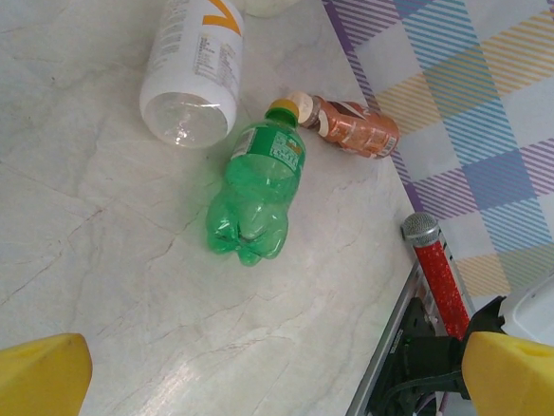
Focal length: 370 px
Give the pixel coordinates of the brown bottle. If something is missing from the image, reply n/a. (x=356, y=125)
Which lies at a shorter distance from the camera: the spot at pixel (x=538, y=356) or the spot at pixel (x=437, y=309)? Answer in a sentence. Measured from the camera, the closer of the spot at pixel (x=538, y=356) and the spot at pixel (x=437, y=309) is the spot at pixel (x=538, y=356).
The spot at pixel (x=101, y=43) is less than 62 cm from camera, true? Yes
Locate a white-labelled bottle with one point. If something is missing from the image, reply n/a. (x=192, y=65)
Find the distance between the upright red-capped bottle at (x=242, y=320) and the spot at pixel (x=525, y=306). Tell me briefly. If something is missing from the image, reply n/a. n/a
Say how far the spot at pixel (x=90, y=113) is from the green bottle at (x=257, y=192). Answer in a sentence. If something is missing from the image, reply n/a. The spot at pixel (x=90, y=113) and the green bottle at (x=257, y=192) sit about 12.3 cm from each other.
